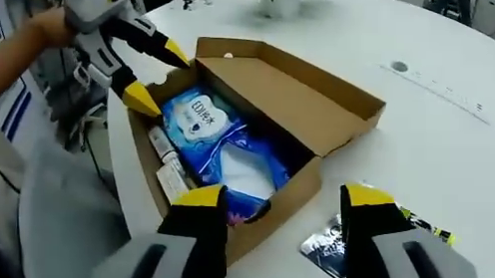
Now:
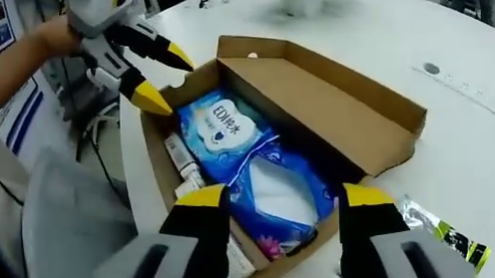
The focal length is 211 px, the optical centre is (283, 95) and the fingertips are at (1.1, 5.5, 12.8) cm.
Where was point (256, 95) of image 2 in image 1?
[230, 91]
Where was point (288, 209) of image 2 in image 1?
[252, 187]
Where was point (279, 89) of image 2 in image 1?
[251, 85]
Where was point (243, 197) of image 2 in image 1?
[214, 178]
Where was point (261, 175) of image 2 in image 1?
[231, 160]
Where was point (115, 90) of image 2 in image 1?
[105, 87]
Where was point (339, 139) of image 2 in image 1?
[298, 127]
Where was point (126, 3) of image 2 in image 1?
out of view
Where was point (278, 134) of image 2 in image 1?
[245, 123]
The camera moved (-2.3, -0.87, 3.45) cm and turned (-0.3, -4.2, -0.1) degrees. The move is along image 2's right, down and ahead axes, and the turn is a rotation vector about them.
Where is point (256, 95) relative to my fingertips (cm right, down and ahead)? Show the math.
Match in image 1: (230, 91)
Lens distortion: too large to triangulate
Depth ≈ 26.4 cm
Right of the camera = (x − centre x) × depth / focal length = (256 − 283) × 26.4 / 211 = -3.4 cm
Down from the camera = (y − centre y) × depth / focal length = (95 − 95) × 26.4 / 211 = 0.0 cm
From the fingertips = (right, down, depth) − fingertips = (-3.4, 0.0, 26.4) − (1.1, 5.5, 12.8) = (-4.5, -5.5, 13.6) cm
Between the fingers? no
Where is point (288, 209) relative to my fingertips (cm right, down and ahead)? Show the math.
Match in image 1: (252, 187)
Lens distortion: too large to triangulate
Depth ≈ 18.6 cm
Right of the camera ≈ 0.6 cm
Down from the camera ≈ 11.4 cm
From the fingertips = (right, down, depth) − fingertips = (0.6, 11.4, 18.6) − (1.1, 5.5, 12.8) = (-0.5, 5.9, 5.8) cm
Between the fingers? no
